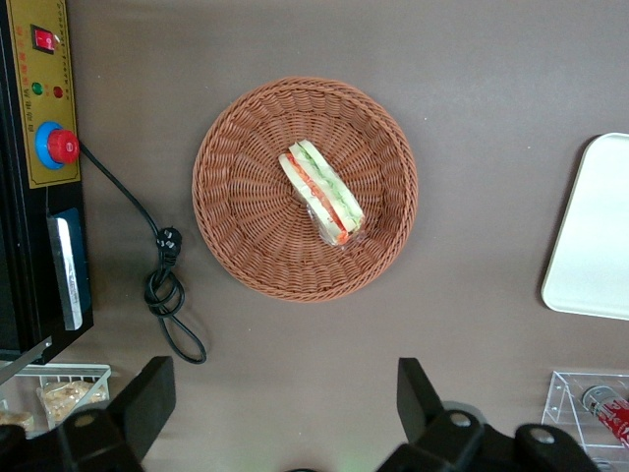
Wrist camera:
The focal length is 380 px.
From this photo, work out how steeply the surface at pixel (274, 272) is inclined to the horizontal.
48°
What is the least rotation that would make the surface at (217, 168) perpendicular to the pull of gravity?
58°
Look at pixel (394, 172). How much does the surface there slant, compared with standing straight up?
29°
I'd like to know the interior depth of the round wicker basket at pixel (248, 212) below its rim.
0.05 meters
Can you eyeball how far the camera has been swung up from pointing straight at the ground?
14°
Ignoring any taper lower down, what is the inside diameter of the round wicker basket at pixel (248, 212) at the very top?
0.27 meters
